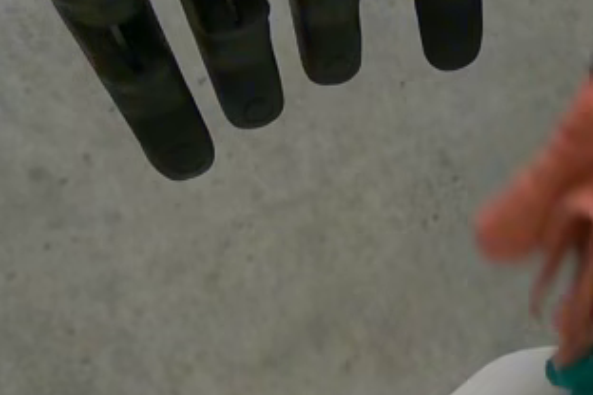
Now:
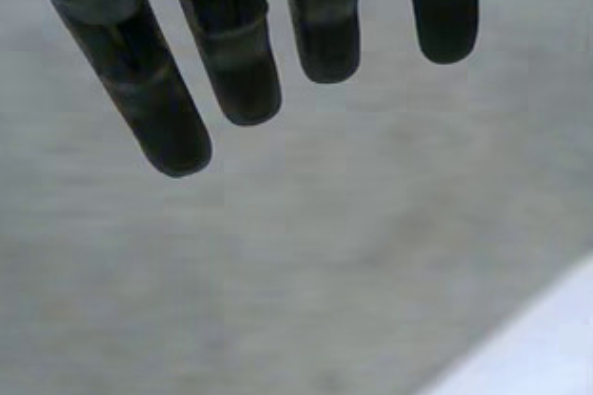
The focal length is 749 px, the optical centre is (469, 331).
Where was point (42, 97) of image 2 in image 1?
out of view
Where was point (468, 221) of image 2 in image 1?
[377, 325]
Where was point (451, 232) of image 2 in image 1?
[359, 336]
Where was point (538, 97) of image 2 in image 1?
[451, 206]
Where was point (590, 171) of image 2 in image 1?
[496, 280]
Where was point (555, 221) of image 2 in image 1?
[462, 327]
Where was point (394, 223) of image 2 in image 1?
[302, 324]
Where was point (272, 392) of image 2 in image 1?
out of view
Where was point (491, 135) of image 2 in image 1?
[403, 241]
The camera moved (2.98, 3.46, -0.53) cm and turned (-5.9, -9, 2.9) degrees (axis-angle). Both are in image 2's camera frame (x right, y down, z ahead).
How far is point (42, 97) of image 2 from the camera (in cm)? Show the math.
Match in image 1: out of view, so can't triangulate
Estimated depth ~ 63.0 cm
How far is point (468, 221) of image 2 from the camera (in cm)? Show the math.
Match in image 1: (377, 325)
Lens distortion: small
Corrected for the turn = (377, 325) rotated by (5.9, 9, -2.9) degrees = (493, 249)
Shift in y = 249 - 221 = 28 px
Pixels from centre = 249 - 331 = -82 px
Depth = (focal length * move down - pixels from centre * move ahead) / shift = (749 * 3.46 - (-82) * (-0.53)) / 28 = (2591.54 - 43.46) / 28 = 2548.08 / 28 = 91.0 cm
